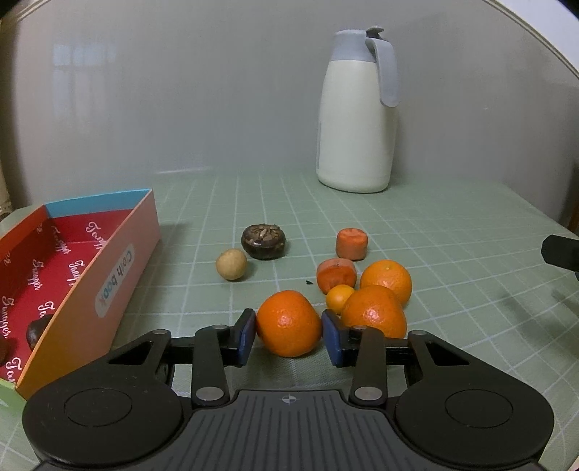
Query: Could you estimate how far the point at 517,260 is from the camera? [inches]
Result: 9.8 in
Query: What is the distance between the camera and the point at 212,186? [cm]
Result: 43.9 cm
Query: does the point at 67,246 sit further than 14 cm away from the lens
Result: yes
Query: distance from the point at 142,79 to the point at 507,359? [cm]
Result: 64.6 cm
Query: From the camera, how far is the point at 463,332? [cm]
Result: 16.7 cm
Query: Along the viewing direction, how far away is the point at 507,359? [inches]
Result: 5.3 in
